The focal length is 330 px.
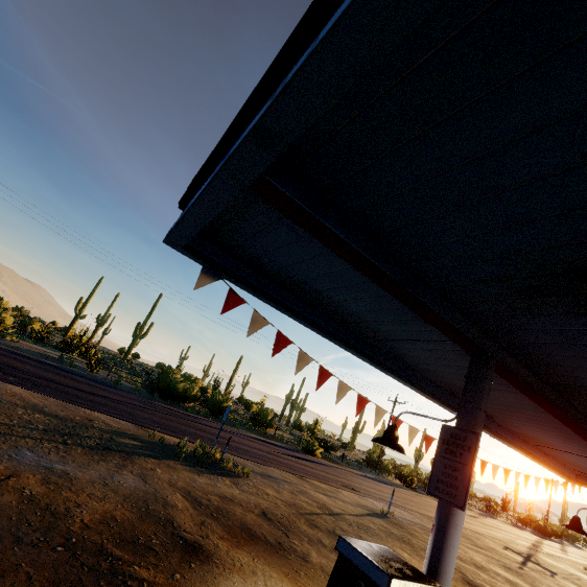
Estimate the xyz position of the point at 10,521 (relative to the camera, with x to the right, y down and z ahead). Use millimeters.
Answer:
(-3581, 2894, 4168)

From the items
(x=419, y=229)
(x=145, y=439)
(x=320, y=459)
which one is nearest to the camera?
(x=419, y=229)

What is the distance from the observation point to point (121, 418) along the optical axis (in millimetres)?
11352

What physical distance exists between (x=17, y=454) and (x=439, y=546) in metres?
6.93

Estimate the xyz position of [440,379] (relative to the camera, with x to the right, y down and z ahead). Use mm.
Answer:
(2916, 1711, 6590)

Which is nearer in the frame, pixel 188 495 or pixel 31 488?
pixel 31 488

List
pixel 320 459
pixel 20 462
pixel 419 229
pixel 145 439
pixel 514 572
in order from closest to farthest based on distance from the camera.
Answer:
1. pixel 419 229
2. pixel 20 462
3. pixel 145 439
4. pixel 514 572
5. pixel 320 459

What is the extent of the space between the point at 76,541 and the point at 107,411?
26.8 feet

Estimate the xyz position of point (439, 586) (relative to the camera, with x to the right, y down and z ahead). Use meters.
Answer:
(1.26, 2.54, 2.83)

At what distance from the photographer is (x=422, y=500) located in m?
25.6

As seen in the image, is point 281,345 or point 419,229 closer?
point 419,229

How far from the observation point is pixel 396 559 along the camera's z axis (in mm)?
3082

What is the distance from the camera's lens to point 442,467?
3749 millimetres

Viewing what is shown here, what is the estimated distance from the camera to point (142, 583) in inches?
159

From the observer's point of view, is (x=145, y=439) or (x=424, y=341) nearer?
(x=424, y=341)

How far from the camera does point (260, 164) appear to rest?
2367 mm

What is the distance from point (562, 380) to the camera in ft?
14.4

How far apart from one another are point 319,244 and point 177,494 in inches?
258

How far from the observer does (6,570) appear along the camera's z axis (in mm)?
3414

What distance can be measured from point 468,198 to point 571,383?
3.70 meters

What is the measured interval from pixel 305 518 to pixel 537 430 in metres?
6.27

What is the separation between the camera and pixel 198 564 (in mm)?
4911

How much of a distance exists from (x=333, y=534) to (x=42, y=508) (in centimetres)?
713
